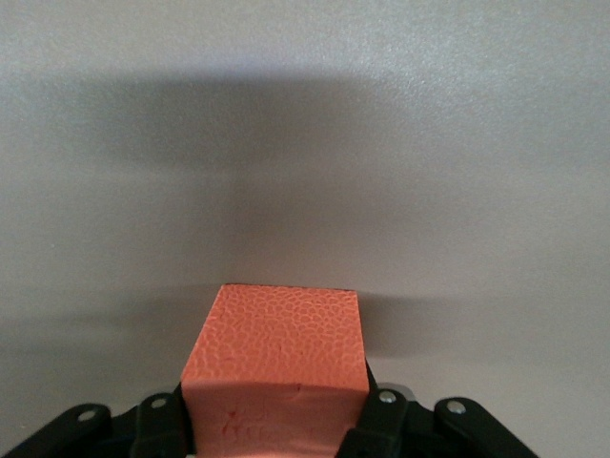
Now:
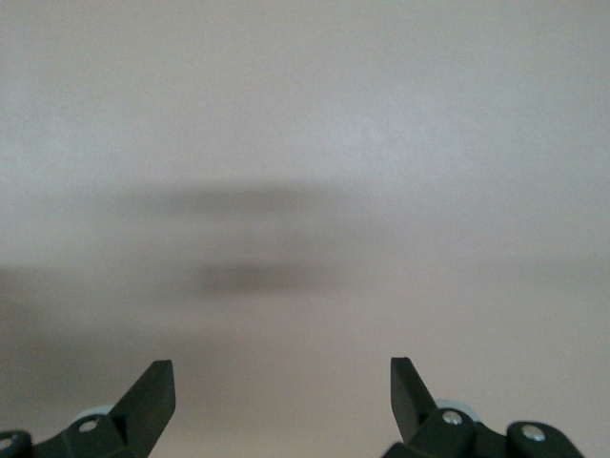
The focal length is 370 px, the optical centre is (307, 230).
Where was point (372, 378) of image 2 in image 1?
out of view
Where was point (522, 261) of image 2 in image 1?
out of view
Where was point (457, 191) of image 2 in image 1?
[561, 123]
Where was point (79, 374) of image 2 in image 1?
out of view
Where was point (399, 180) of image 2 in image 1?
[391, 85]
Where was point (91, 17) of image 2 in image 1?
out of view
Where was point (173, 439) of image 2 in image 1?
out of view
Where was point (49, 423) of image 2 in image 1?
out of view
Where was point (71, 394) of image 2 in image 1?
out of view
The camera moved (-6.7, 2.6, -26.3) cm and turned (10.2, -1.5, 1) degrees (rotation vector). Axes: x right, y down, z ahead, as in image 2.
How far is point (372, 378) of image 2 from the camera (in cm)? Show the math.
In image 1: out of view, so can't triangulate
Estimated depth ≈ 44.4 cm
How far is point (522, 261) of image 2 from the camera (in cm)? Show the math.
In image 1: out of view, so can't triangulate
Estimated depth ≈ 40.8 cm
